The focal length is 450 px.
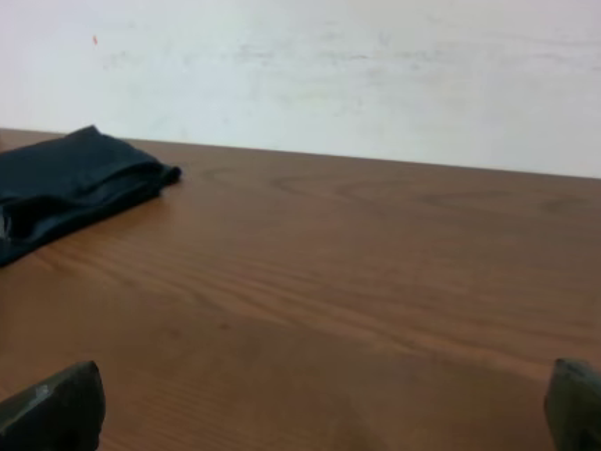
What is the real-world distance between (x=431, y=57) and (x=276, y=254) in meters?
0.300

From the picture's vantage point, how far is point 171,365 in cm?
33.1

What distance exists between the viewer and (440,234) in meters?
0.450

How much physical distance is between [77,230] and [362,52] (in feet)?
1.312

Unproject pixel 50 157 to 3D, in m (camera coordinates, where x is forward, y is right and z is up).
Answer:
(0.612, -0.330, 0.089)

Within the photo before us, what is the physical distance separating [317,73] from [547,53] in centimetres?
27.3

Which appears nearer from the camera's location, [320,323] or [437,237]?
[320,323]

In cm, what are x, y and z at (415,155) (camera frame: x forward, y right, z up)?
(59.6, 15.4, 9.3)

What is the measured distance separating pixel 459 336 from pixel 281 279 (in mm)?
161

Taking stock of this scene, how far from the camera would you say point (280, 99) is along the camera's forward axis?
2.103 feet

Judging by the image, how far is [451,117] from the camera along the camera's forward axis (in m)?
0.552

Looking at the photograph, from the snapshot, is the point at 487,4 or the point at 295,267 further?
the point at 487,4

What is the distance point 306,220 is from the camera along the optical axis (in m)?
0.498

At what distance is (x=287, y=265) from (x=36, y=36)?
65.9 centimetres

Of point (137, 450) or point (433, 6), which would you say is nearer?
point (137, 450)

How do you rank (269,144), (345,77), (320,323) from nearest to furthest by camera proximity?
(320,323) → (345,77) → (269,144)

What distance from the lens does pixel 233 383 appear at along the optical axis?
1.021ft

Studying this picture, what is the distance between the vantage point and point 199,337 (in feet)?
1.160

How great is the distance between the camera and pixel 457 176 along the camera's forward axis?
0.565m

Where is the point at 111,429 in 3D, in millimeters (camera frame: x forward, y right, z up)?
(288, -119, -129)

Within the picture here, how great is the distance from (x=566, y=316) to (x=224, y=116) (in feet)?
1.757

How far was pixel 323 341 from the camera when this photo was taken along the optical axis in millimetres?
337

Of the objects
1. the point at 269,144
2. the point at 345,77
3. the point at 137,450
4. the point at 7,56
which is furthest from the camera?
the point at 7,56
